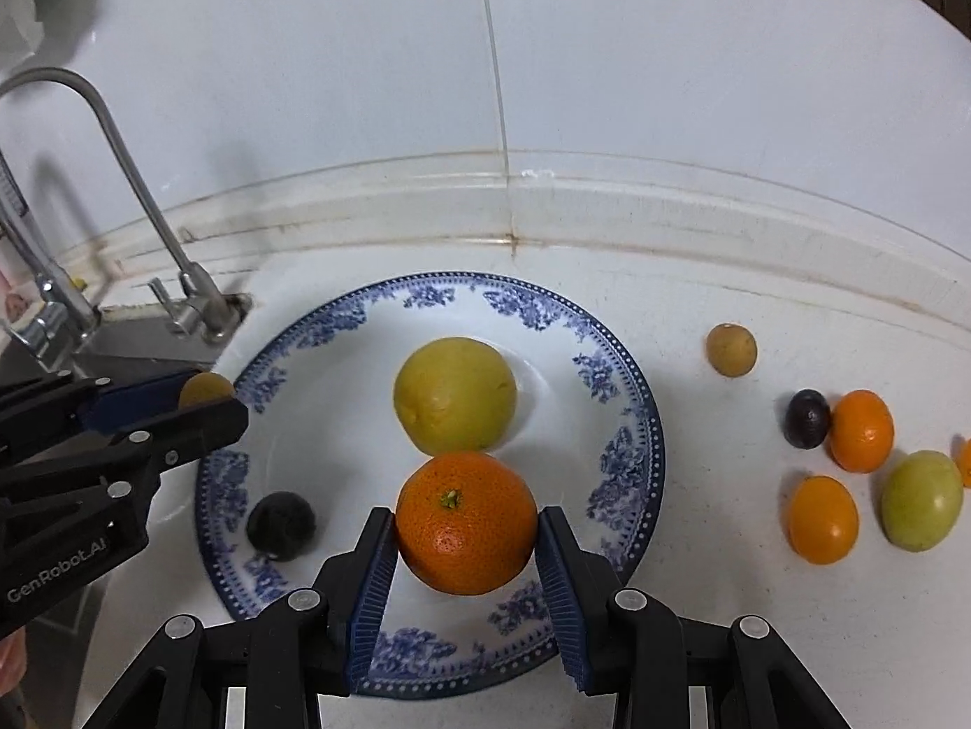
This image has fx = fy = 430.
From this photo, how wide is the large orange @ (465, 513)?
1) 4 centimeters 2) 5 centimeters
1
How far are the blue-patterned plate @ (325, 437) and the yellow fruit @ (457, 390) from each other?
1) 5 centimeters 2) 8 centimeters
2
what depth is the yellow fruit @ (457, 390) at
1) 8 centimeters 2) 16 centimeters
2
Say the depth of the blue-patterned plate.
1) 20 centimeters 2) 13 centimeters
1
